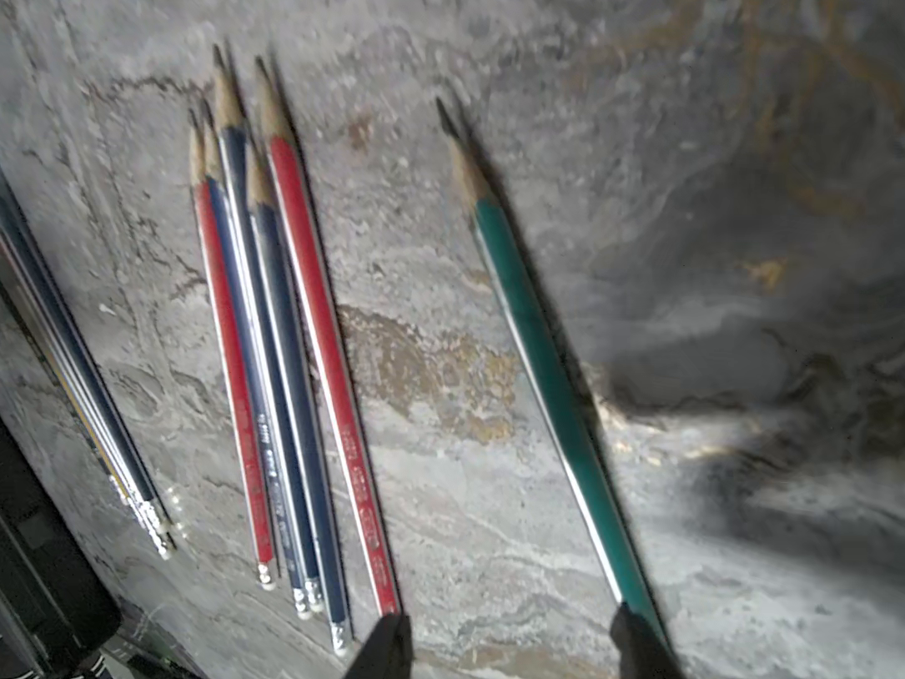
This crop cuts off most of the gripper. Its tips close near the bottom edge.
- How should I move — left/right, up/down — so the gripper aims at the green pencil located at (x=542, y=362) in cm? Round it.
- right by 0 cm; up by 3 cm
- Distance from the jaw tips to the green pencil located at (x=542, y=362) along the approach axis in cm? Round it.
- 3 cm
